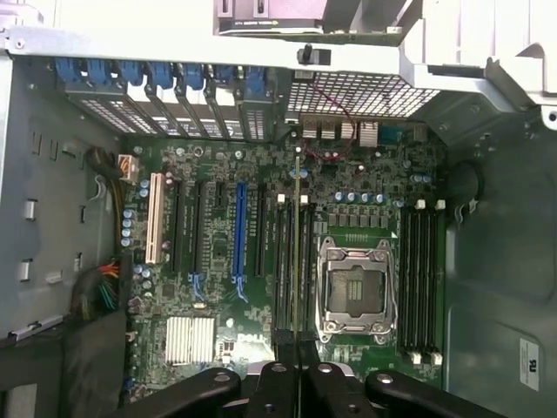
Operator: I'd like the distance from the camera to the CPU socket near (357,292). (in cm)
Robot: About 33.5 centimetres
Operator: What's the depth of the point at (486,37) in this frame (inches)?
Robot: About 15.1 inches
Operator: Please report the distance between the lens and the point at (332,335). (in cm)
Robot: About 33.4 centimetres
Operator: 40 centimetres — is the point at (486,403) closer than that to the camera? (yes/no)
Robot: Yes
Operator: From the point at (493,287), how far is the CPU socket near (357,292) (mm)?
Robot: About 115 millimetres
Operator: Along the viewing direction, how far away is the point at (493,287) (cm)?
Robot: About 27.3 centimetres
